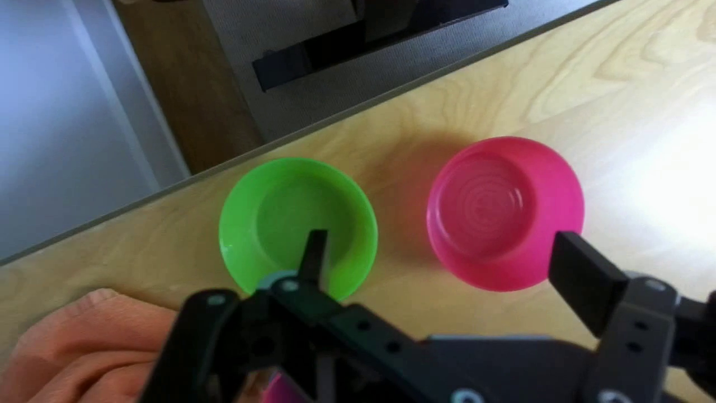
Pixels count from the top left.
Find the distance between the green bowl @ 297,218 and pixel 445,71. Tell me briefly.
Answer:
About 180 mm.
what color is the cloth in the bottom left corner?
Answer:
The cloth is a salmon-orange color.
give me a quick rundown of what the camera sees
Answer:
Two round bowls, one bright green and one pink, sit on a light wood-grain surface, with an orange cloth at the lower left. Black gripper parts cover much of the bottom of the view, and something pink is partly hidden behind them. Past the edge of the surface there's a grey area, some brown flooring and a dark object.
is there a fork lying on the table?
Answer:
No, no fork in view.
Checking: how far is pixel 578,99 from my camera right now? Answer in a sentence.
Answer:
That's 342 mm.
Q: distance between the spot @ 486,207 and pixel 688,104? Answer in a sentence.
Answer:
It's about 187 mm.
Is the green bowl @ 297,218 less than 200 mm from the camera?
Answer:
No
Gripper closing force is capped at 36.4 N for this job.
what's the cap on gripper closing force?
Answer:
The gripper closing force is capped at 36.4 N.
